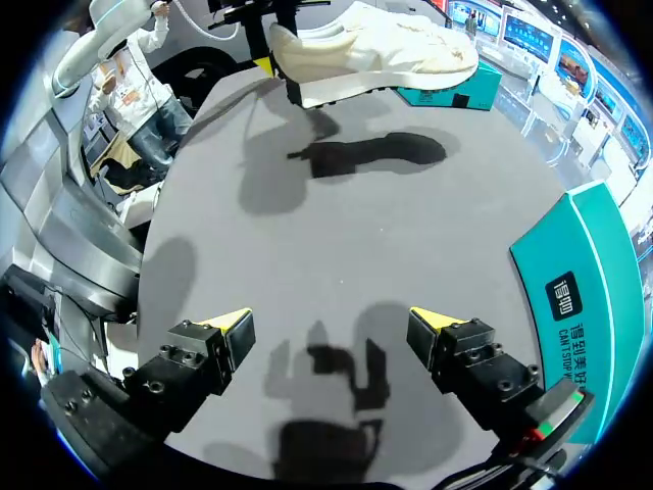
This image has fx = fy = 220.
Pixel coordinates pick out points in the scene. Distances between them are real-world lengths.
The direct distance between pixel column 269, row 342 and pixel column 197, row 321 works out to 11.1 centimetres.
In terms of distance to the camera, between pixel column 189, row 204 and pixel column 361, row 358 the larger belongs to pixel column 189, row 204.
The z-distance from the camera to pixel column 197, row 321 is 23.8 centimetres.
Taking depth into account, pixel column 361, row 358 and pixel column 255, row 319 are 13.3 centimetres apart.
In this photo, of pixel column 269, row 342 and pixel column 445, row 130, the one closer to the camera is pixel column 269, row 342.
